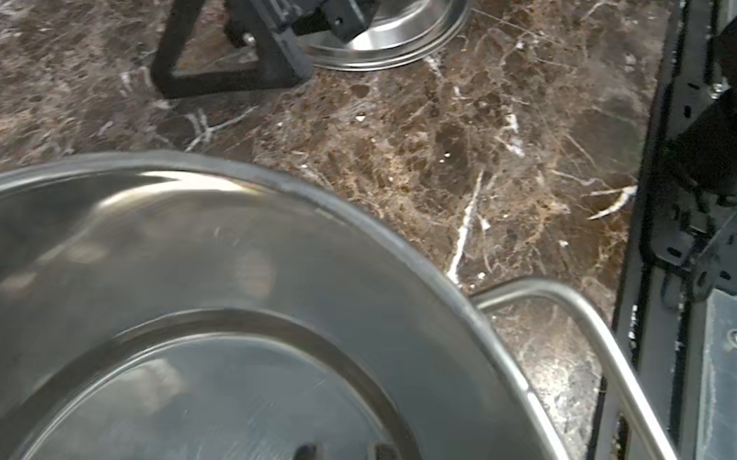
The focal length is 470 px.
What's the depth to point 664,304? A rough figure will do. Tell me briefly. 36 centimetres, roughly.
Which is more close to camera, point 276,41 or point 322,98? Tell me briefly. Point 276,41 is nearer.
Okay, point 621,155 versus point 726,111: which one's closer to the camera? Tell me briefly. Point 726,111 is nearer.
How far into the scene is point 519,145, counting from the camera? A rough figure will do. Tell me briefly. Approximately 41 centimetres.
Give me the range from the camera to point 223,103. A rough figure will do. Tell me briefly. Point 223,103 sits about 39 centimetres away.
